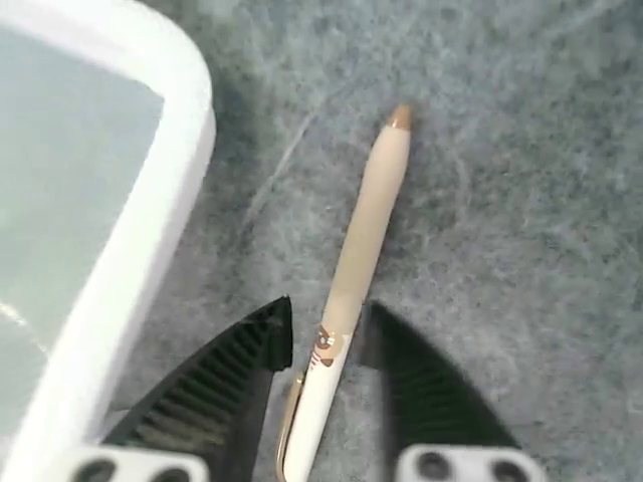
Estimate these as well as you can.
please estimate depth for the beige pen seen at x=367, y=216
0.129 m
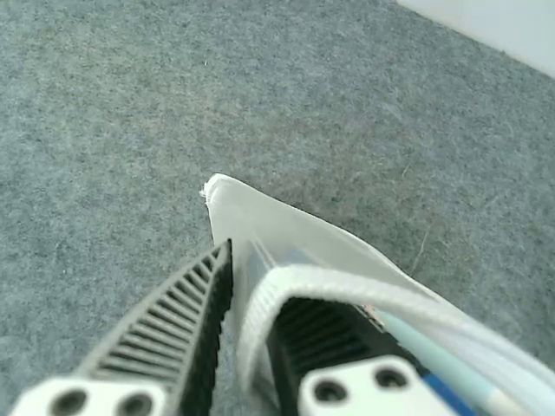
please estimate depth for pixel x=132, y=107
0.296 m
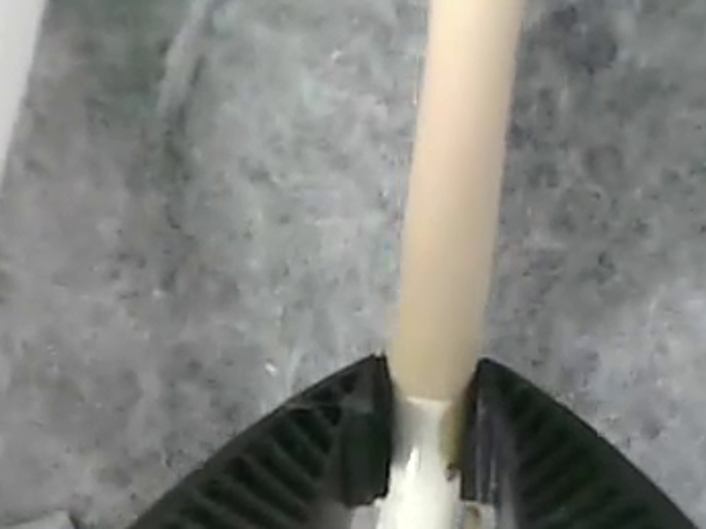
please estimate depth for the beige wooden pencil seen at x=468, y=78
0.109 m
